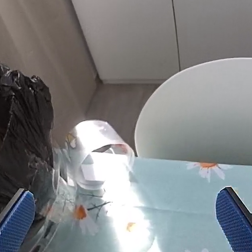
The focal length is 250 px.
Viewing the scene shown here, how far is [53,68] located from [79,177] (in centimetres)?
78.7

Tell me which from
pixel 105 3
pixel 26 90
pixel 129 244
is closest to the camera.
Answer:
pixel 26 90

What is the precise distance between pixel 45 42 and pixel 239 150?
89.0 cm

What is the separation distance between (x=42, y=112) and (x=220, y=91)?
0.835 feet

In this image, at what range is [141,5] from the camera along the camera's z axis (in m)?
1.070

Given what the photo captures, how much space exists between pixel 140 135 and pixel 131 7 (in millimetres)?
910

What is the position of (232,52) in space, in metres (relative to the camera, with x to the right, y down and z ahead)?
(0.548, -0.375, 1.148)

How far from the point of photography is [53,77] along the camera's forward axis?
1.033 m

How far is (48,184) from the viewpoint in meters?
0.214

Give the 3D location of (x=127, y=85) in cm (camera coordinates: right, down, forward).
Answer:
(1.2, -25.6, 154.0)

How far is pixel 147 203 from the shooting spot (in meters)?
0.302

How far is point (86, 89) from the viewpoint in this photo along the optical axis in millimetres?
1405

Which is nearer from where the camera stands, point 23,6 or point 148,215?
point 148,215

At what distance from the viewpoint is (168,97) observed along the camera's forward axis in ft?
1.202

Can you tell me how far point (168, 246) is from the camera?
0.262m

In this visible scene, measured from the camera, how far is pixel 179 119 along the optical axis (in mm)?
374

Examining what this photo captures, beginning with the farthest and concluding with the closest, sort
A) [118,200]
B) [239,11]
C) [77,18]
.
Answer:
[77,18] → [239,11] → [118,200]

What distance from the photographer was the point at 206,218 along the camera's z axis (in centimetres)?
27.3

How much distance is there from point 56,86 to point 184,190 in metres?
0.883

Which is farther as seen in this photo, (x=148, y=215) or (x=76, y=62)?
(x=76, y=62)

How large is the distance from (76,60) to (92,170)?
103.6cm

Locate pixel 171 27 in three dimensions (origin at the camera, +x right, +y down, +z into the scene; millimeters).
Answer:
(223, -482, 1132)
